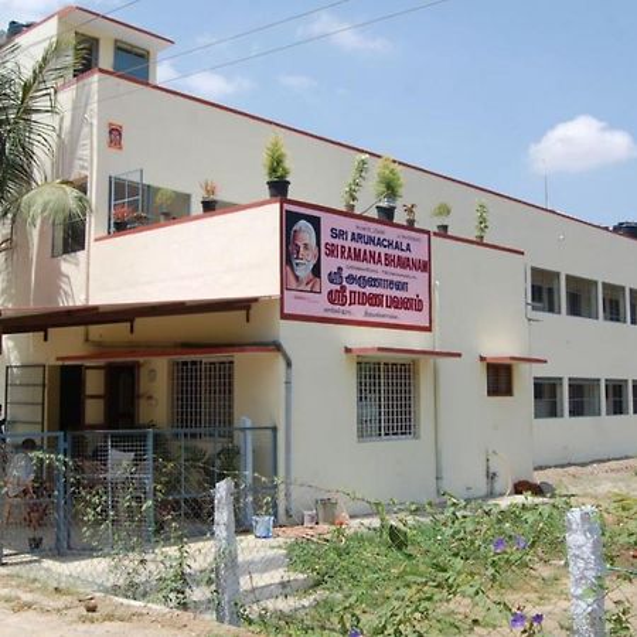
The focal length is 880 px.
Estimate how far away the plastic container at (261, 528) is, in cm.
1105.1
